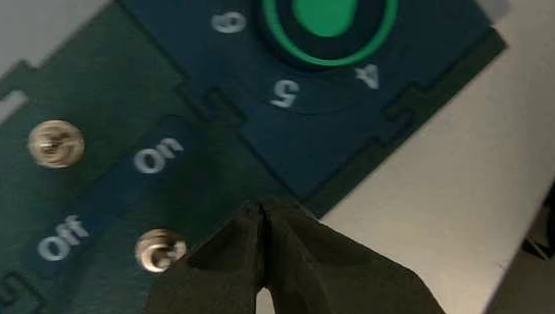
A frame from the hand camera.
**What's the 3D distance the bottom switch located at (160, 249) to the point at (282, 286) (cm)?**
The straight-line distance between the bottom switch located at (160, 249) and the point at (282, 286) is 6.3 cm.

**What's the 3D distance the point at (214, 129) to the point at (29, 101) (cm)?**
The straight-line distance between the point at (214, 129) and the point at (29, 101) is 6.6 cm.

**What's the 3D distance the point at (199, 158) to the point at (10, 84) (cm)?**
The straight-line distance between the point at (199, 158) and the point at (10, 84) is 7.0 cm.

